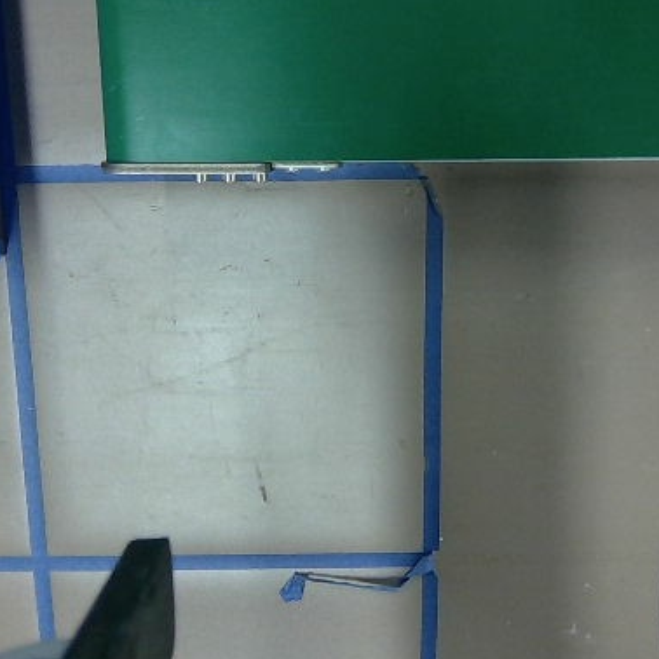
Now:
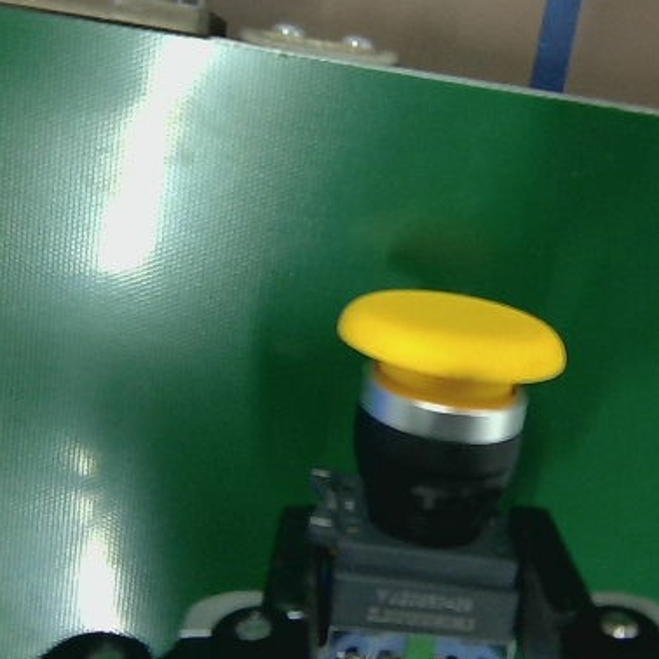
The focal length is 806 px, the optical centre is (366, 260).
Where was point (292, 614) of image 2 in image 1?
on the gripper
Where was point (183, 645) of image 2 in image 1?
on the gripper
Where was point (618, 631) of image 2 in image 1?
on the gripper
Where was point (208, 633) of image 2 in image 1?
on the gripper
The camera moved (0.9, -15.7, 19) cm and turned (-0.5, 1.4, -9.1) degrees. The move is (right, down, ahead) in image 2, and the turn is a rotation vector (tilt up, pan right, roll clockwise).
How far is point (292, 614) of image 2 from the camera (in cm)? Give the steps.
Match in image 1: it moves with the camera, so can't triangulate
Depth by eye ≈ 11.7 cm
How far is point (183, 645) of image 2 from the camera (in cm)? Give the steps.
Match in image 1: it moves with the camera, so can't triangulate
Depth by eye ≈ 11.4 cm
